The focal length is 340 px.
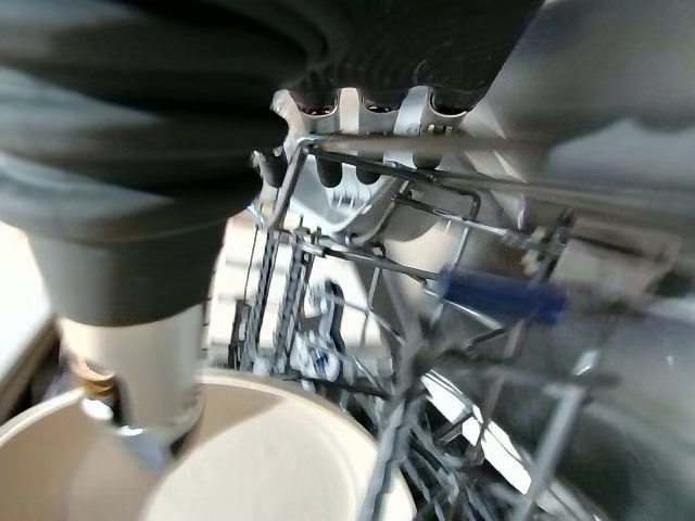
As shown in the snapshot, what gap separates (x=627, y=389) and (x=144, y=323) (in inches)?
10.55

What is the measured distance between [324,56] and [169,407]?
3.30 inches

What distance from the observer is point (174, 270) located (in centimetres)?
6.3

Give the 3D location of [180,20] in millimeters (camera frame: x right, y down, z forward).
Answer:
(-17, -29, 39)

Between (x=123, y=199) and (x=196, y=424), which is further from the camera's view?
(x=196, y=424)

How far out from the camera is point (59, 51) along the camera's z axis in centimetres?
3.7

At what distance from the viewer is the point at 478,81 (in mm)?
81

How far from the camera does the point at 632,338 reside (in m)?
0.204

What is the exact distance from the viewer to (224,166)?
57 millimetres

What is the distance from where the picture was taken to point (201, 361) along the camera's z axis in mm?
88

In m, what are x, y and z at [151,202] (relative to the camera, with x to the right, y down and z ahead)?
(-0.026, -0.011, 0.050)

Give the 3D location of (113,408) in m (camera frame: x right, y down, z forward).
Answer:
(-0.050, 0.030, 0.079)

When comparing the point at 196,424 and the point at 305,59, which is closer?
the point at 305,59

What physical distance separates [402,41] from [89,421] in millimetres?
216

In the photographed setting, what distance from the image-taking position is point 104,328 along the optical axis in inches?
2.59

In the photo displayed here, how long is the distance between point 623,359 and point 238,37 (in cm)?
26.5

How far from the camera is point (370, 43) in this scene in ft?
0.207

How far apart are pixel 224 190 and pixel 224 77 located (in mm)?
17

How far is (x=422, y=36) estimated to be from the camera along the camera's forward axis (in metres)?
0.063

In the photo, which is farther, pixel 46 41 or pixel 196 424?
pixel 196 424
